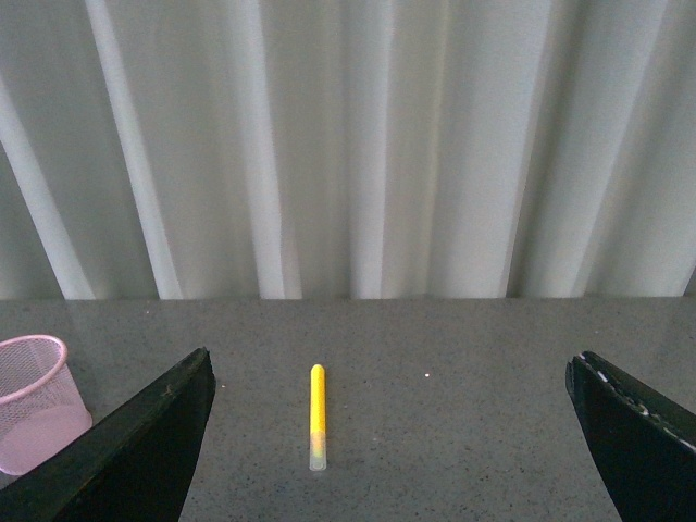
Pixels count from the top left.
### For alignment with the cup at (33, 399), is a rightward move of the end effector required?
no

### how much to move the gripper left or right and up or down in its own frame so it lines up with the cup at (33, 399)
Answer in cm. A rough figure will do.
left by 27 cm, then down by 20 cm

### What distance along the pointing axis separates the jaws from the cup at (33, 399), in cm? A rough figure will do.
18 cm

